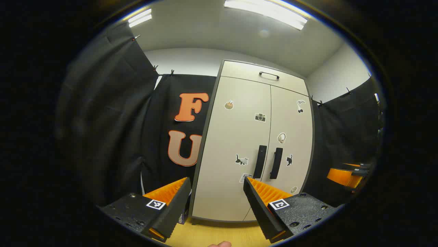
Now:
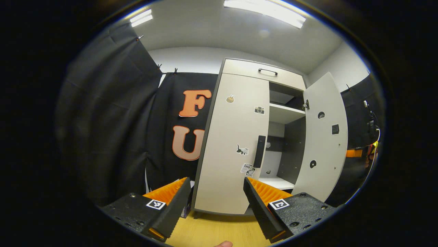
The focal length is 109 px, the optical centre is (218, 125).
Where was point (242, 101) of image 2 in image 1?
[241, 106]
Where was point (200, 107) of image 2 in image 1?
[196, 111]
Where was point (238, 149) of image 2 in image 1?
[237, 159]
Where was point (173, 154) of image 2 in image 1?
[169, 160]
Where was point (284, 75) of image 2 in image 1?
[286, 79]
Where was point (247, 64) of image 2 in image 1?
[248, 67]
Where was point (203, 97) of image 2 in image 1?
[200, 101]
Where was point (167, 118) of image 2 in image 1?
[163, 122]
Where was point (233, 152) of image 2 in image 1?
[231, 162]
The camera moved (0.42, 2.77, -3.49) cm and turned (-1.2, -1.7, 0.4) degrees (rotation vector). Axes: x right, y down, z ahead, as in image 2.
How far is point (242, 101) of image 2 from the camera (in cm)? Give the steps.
Match in image 1: (241, 106)
Lens distortion: too large to triangulate
Depth ≈ 48.8 cm
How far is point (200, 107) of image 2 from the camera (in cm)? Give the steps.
Match in image 1: (196, 111)
Lens distortion: small
Corrected for the turn = (196, 111) rotated by (1.2, 1.7, -0.4) degrees = (199, 109)
Disparity in y = 109 - 107 = 2 px, too small to triangulate
Depth ≈ 101.5 cm
